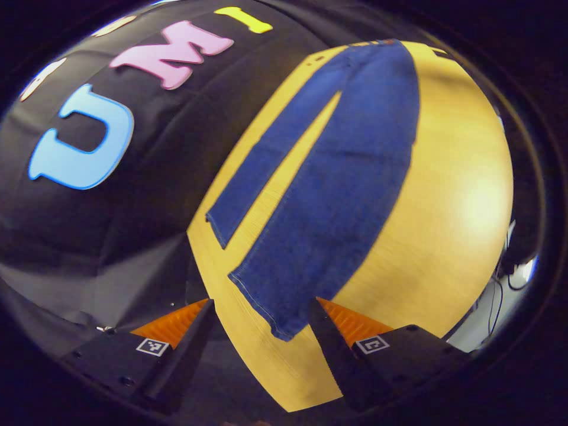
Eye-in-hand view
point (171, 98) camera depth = 39 cm
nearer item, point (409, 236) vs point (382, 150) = point (409, 236)
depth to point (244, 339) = 28 cm
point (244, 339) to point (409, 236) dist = 34 cm
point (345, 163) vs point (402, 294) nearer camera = point (402, 294)
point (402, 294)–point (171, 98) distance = 72 cm
